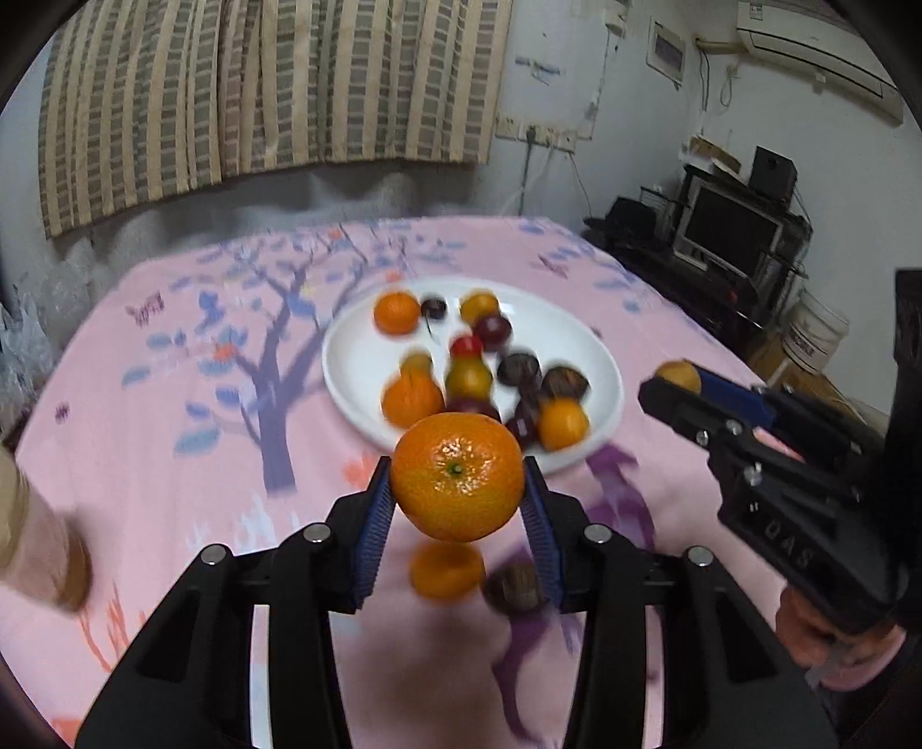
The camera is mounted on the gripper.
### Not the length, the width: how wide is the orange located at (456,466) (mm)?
40mm

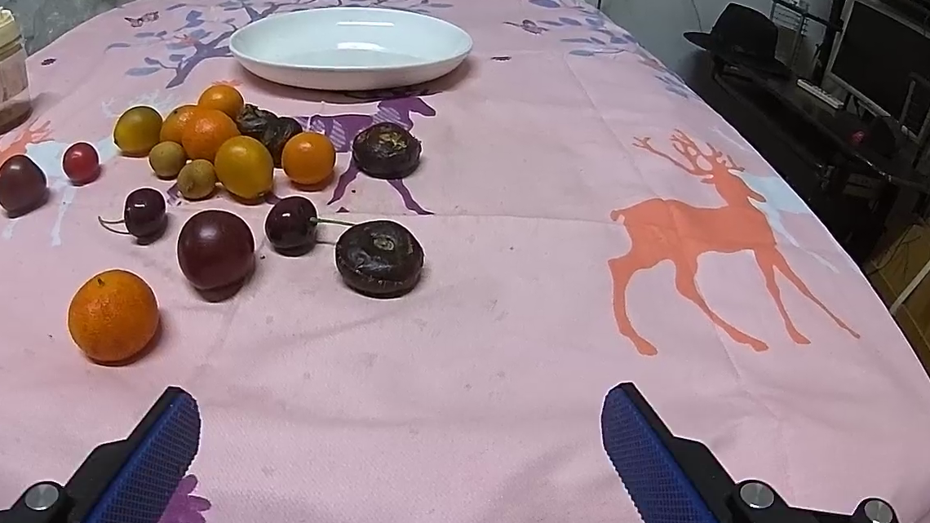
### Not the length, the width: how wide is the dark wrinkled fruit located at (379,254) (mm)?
43mm

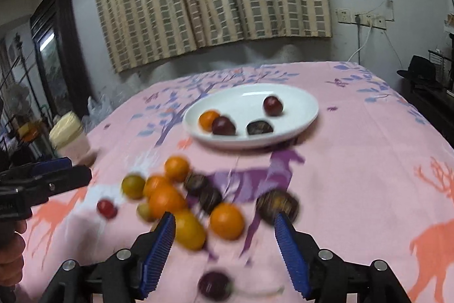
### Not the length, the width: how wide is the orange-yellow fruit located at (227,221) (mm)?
36mm

